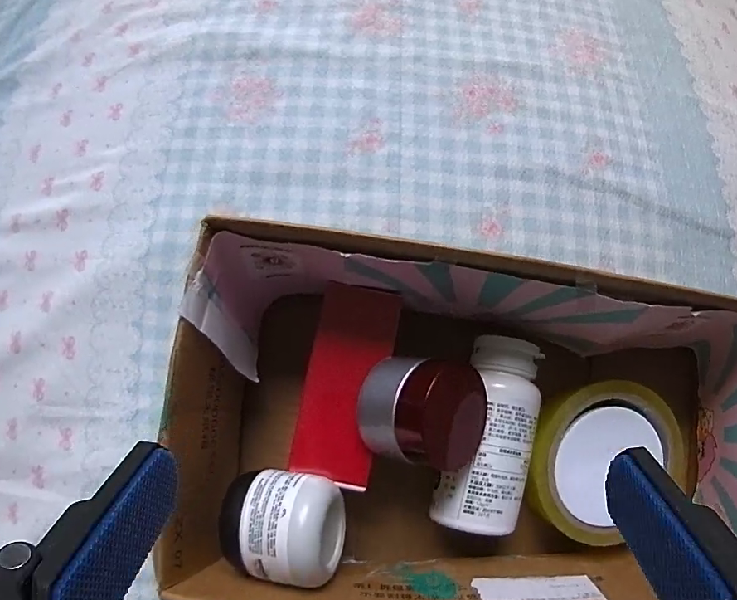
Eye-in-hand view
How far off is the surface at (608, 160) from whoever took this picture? 33.4 cm
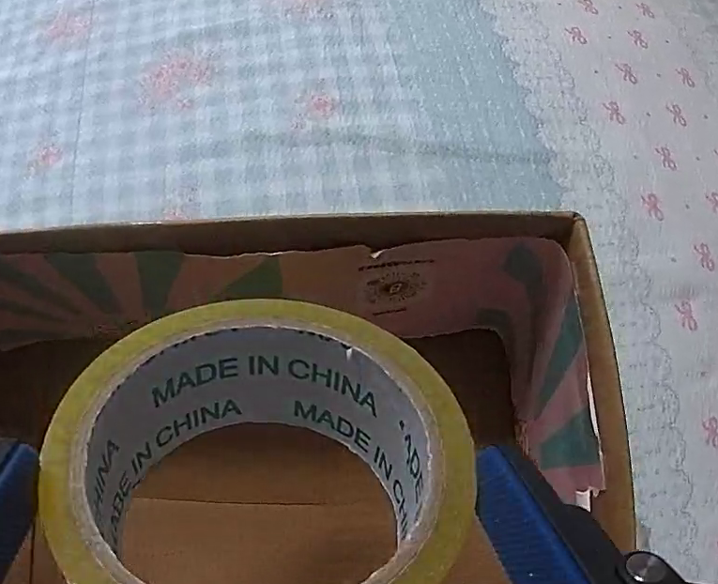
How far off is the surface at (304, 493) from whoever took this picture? 23.6 cm
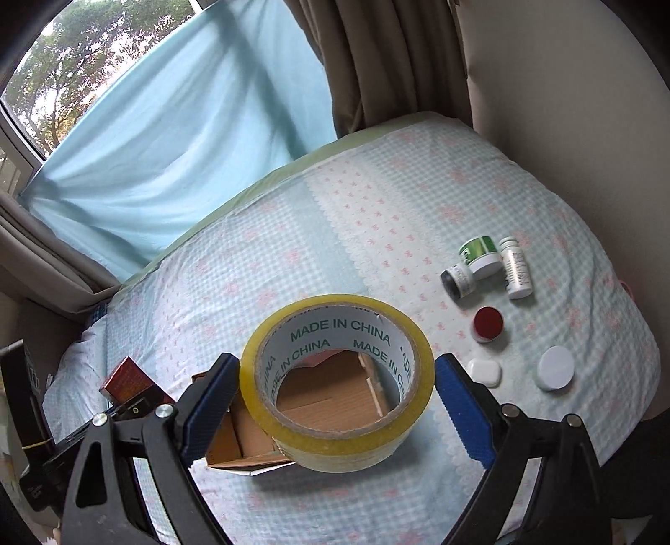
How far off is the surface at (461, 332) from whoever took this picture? 39.7 cm
